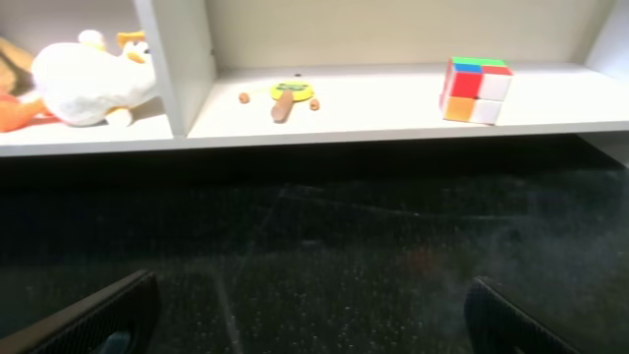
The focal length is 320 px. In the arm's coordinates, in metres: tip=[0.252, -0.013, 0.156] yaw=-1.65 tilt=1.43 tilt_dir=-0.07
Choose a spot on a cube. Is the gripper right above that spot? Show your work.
Cube: pixel (476, 88)
Where the gripper would land: below the image
Gap right in the image ~ 0.142 m
Gap up in the image ~ 0.223 m
Image right, in the arm's axes = (cos(yaw), sin(yaw)) = (cos(-1.65), sin(-1.65)) = (-0.079, -0.997)
Image up, in the arm's axes = (-sin(yaw), cos(yaw)) = (0.997, -0.079)
Move = gap right * image right + gap up * image up = 0.142 * (-0.079, -0.997) + 0.223 * (0.997, -0.079) = (0.211, -0.159) m
New position = tip + move = (0.252, -0.013) + (0.211, -0.159) = (0.463, -0.172) m
Length of the move = sqrt(0.211**2 + (-0.159)**2) = 0.264 m
Lined up (within 0.02 m)? 0.264 >= 0.02, so no
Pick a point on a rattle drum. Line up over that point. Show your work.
Rattle drum: pixel (285, 96)
Where the gripper would land: below the image
Gap right in the image ~ -0.037 m
Gap up in the image ~ 0.272 m
Image right, in the arm's axes = (cos(yaw), sin(yaw)) = (cos(-1.65), sin(-1.65)) = (-0.079, -0.997)
Image up, in the arm's axes = (-sin(yaw), cos(yaw)) = (0.997, -0.079)
Move = gap right * image right + gap up * image up = -0.037 * (-0.079, -0.997) + 0.272 * (0.997, -0.079) = (0.274, 0.015) m
New position = tip + move = (0.252, -0.013) + (0.274, 0.015) = (0.526, 0.002) m
Length of the move = sqrt(0.274**2 + 0.015**2) = 0.274 m
Lined up before the move (within 0.02 m)? 0.274 >= 0.02, so no
